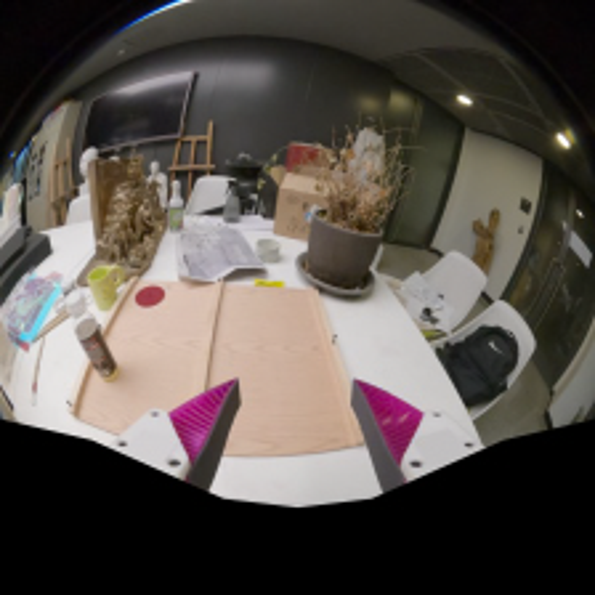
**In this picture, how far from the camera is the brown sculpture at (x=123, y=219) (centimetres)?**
In camera coordinates, the brown sculpture at (x=123, y=219) has a depth of 51.5 centimetres.

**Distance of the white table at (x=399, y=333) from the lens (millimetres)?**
From where the picture was taken, the white table at (x=399, y=333) is about 606 millimetres away.

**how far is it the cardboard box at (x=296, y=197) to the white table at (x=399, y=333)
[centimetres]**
The Euclidean distance from the cardboard box at (x=296, y=197) to the white table at (x=399, y=333) measures 65.2 centimetres.

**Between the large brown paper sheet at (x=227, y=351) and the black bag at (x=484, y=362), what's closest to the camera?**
Of the two, the large brown paper sheet at (x=227, y=351) and the black bag at (x=484, y=362), the one nearest the camera is the large brown paper sheet.

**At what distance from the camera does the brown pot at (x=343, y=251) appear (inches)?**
Seen from the camera, the brown pot at (x=343, y=251) lies at a depth of 24.6 inches.

